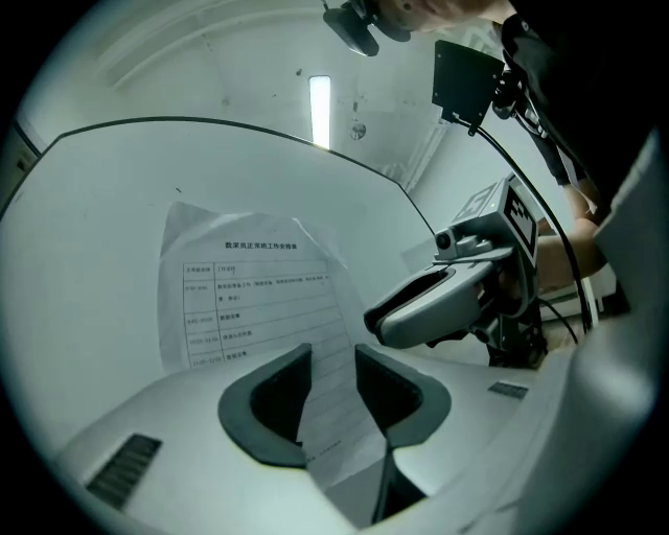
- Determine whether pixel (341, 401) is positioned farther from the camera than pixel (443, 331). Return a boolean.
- true
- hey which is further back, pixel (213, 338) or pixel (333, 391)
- pixel (333, 391)
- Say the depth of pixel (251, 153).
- 0.225 meters
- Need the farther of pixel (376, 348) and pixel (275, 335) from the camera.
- pixel (275, 335)
